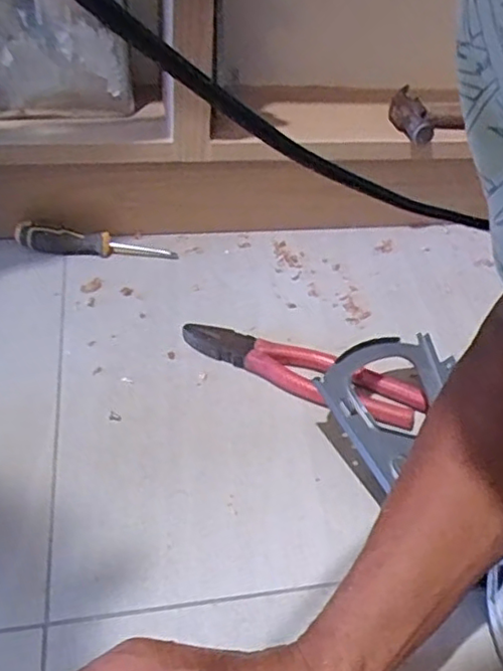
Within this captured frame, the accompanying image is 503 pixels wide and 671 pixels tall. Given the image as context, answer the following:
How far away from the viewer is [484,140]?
258mm

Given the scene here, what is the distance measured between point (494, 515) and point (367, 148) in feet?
1.521

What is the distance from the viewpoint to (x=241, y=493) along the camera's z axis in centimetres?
47.6

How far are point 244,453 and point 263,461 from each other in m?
0.016

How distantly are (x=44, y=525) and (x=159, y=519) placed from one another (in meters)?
0.079

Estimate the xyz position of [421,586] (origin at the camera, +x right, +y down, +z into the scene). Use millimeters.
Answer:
(85, 126, 318)

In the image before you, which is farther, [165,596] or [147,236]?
[147,236]

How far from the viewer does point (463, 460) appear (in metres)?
0.342

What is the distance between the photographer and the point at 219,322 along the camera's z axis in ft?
2.076

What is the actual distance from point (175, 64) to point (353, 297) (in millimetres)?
550

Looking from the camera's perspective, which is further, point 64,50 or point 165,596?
point 64,50

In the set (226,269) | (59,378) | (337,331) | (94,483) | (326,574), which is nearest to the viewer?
(326,574)

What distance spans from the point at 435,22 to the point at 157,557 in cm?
80.6

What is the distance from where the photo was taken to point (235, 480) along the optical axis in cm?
48.4

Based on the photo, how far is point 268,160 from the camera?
701 millimetres

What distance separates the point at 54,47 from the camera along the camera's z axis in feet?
2.109

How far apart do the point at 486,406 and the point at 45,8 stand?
1.804 feet

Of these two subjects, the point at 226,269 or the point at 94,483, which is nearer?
the point at 94,483

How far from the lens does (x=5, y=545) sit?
429mm

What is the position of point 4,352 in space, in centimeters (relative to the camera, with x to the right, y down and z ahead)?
(-22.2, 1.6, 58.2)

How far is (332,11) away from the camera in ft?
2.503

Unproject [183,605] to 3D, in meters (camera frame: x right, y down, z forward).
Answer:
(-0.043, 0.172, 0.404)

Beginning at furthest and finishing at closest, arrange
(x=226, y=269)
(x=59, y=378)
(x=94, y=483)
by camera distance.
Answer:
(x=226, y=269), (x=59, y=378), (x=94, y=483)
